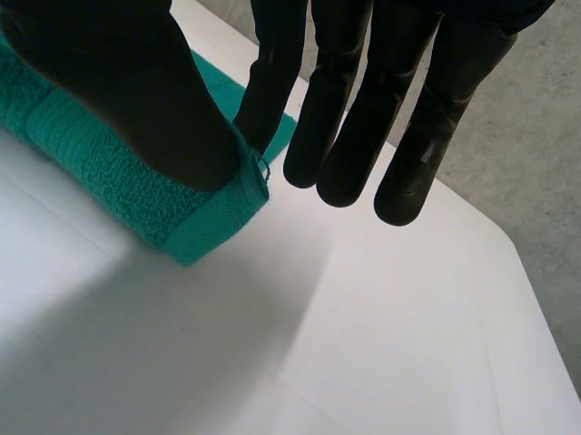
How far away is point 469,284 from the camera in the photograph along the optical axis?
0.39 meters

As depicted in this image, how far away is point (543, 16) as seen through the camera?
0.51 metres

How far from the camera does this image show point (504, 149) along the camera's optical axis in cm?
59.4

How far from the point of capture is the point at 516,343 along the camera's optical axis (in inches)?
13.87

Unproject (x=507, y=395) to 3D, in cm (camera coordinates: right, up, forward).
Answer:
(17.6, -14.5, 28.3)

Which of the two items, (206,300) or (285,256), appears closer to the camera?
(206,300)

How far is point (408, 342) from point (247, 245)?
0.14 m

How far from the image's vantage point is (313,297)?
23.8 centimetres

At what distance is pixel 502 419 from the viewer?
261 millimetres

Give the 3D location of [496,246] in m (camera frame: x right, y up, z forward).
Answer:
(0.318, -0.048, 0.541)

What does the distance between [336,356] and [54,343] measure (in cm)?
14.4

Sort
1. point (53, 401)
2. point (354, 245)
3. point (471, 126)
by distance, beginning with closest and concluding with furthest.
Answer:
point (53, 401) → point (354, 245) → point (471, 126)

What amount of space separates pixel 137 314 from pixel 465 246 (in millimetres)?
428

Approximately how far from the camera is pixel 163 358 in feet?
0.51

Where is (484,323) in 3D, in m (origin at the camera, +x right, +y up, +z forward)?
(0.189, -0.105, 0.340)

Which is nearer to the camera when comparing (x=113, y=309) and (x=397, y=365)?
(x=113, y=309)

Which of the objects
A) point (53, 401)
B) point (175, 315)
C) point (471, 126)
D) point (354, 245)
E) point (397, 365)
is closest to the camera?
point (53, 401)

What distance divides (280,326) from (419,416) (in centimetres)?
10.5

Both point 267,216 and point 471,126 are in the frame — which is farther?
point 471,126

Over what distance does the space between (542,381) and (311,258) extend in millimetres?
262

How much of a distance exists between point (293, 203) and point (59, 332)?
0.20 metres

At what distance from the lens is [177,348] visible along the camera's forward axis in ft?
0.53

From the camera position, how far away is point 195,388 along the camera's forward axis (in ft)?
0.51
